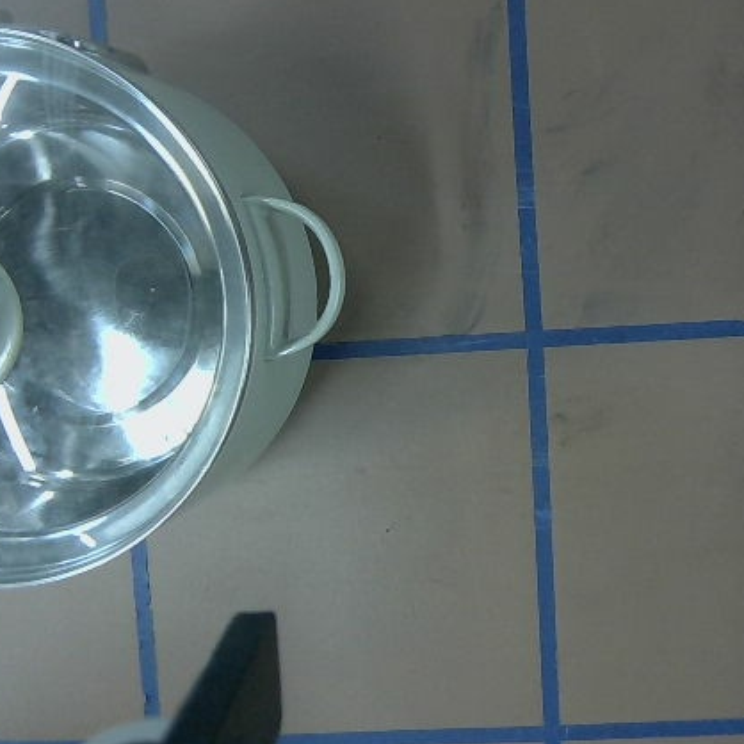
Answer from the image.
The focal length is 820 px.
What forward distance along the approach axis separates the fingertips from the lid @ column 72, row 307?
approx. 27.0cm

How far left or right of the fingertips is the lid @ column 72, row 307?
left by 21.4cm

